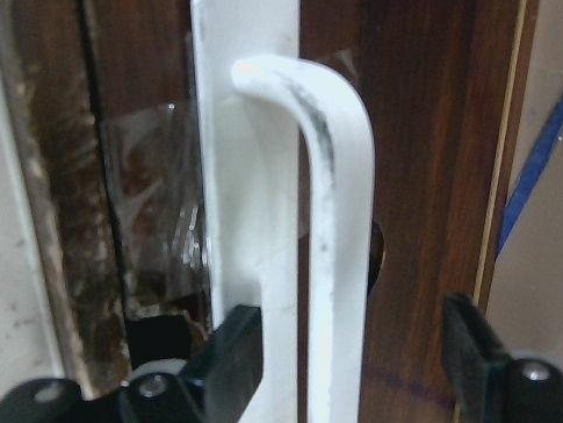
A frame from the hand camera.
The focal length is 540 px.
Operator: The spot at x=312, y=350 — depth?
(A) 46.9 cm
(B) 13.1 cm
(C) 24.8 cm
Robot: B
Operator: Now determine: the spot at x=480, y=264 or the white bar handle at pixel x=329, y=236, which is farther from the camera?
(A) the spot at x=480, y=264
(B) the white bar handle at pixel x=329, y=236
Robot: A
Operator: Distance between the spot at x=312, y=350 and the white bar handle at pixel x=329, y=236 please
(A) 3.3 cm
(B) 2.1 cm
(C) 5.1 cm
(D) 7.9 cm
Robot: A
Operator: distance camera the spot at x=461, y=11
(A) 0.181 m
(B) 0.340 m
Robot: A
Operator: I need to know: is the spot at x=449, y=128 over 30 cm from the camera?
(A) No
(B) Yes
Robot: A
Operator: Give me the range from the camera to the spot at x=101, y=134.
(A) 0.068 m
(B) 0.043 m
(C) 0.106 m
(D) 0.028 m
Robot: C
